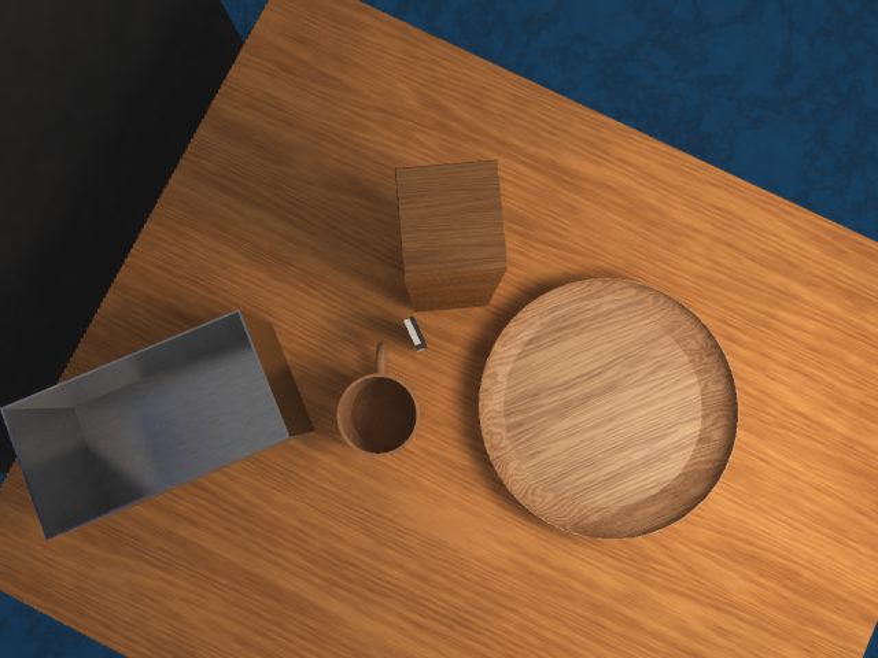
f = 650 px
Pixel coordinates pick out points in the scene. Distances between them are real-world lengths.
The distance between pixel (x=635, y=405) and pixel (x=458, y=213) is 33.9cm.
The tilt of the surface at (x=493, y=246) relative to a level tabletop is 0 degrees.
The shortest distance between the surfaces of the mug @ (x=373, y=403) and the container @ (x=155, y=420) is 3.8cm.
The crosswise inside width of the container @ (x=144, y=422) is 12.6cm.
